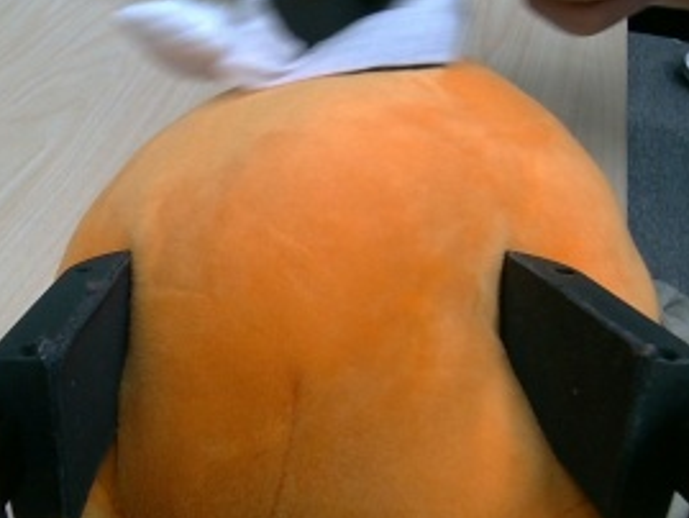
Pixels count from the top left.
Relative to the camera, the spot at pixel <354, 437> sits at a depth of 0.078 metres.
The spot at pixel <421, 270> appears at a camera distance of 0.087 metres.
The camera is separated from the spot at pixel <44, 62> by 0.249 metres.
